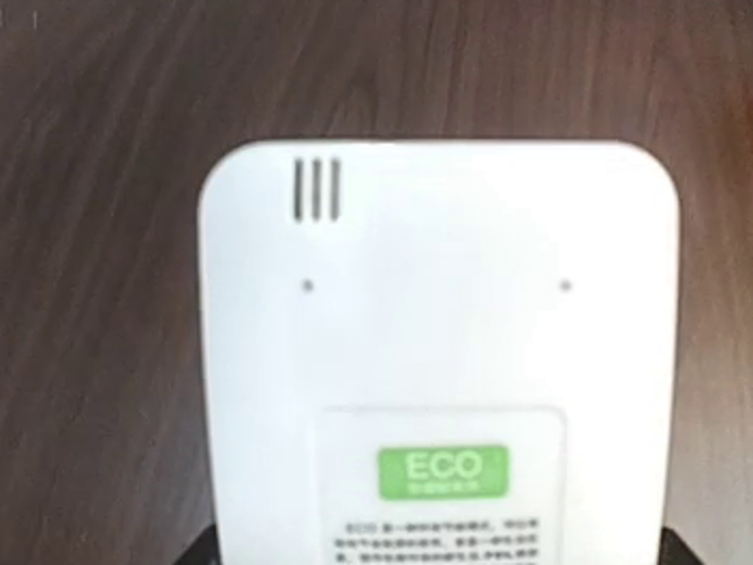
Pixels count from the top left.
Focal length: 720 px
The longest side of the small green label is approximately 1.4 cm.
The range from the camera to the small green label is 7.6 cm.
